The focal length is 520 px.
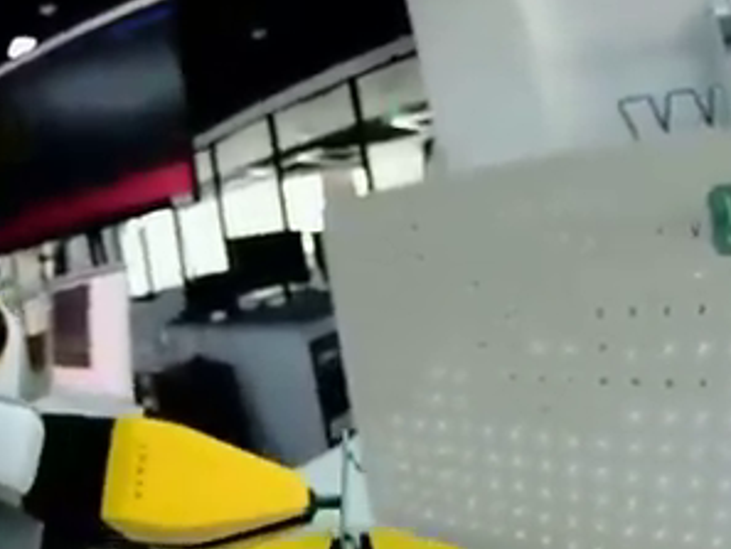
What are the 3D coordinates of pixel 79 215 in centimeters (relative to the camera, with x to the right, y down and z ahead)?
(-44.4, -9.5, 72.6)

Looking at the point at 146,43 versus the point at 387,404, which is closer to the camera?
the point at 387,404

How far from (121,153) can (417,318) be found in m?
0.52

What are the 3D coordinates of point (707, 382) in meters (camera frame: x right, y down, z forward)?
(0.235, 0.072, 0.297)

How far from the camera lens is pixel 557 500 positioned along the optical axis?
15.33 inches

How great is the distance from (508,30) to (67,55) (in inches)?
96.29

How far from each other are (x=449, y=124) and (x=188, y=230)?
3887mm

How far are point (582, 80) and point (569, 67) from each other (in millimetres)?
103

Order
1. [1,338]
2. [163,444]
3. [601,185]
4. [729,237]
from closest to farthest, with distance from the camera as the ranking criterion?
1. [163,444]
2. [1,338]
3. [729,237]
4. [601,185]

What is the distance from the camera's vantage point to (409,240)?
45.3 centimetres

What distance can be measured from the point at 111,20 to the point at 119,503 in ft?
2.67

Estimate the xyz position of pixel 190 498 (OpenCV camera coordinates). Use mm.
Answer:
(-39, 50, 105)

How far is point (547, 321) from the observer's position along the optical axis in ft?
1.24

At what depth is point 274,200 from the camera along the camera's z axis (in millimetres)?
5024

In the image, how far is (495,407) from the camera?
1.375 ft

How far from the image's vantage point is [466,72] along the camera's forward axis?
108.77 inches

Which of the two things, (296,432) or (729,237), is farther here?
(296,432)

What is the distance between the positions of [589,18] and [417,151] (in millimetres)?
1761

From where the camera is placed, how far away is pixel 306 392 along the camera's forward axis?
8.112ft

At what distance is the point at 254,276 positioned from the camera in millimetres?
3151

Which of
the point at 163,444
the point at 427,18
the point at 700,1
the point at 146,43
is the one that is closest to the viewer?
the point at 163,444

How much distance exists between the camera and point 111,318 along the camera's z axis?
0.81m

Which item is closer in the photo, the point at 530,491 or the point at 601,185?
the point at 601,185
